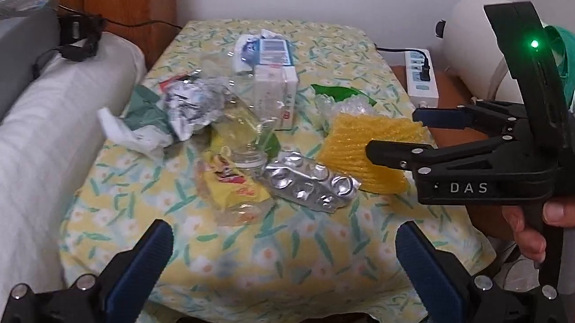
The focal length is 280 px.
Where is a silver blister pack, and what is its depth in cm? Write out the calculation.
Position in the image: (310, 183)
Endpoints: (265, 164), (349, 203)
Size in the image = sqrt((349 - 265)^2 + (203 - 164)^2) = 93 px
Physical size: about 7.4 cm
Depth = focal length * physical size / size in the image = 280 * 7.4 / 93 = 22.3 cm
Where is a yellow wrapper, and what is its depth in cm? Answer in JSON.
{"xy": [234, 190], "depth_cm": 19.8}
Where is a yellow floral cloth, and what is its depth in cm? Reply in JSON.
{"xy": [270, 261], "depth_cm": 19.3}
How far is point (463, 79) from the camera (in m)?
0.483
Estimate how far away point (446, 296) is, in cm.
6.5
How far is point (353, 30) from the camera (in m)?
0.550
